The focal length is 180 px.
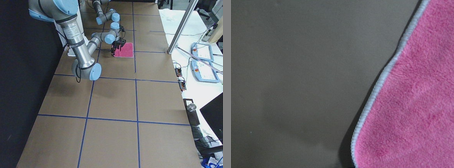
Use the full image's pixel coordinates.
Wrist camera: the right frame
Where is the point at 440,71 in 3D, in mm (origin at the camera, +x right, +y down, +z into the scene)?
(89, -11, 161)

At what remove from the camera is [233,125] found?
0.17 meters

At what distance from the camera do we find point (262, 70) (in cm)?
17.2

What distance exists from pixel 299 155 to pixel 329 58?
3.82 inches

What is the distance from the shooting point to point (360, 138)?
166 millimetres

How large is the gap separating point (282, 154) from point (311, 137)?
33mm

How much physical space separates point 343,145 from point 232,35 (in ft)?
0.49

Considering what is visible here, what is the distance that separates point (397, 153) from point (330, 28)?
131 millimetres

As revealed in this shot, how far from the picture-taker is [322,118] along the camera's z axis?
0.558ft

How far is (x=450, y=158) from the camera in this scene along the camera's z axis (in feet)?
0.53

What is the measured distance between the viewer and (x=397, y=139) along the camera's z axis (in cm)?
16.4

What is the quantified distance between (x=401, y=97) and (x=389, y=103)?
1.2 centimetres

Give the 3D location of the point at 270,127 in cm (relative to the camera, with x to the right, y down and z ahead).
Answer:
(-6.9, 4.1, 17.3)

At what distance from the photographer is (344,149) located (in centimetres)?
17.0

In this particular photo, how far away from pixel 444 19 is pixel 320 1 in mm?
114

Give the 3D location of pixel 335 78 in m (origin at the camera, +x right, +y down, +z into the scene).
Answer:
(-0.006, -0.005, 0.169)

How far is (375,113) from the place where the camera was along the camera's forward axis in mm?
166

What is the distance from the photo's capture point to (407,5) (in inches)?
6.43
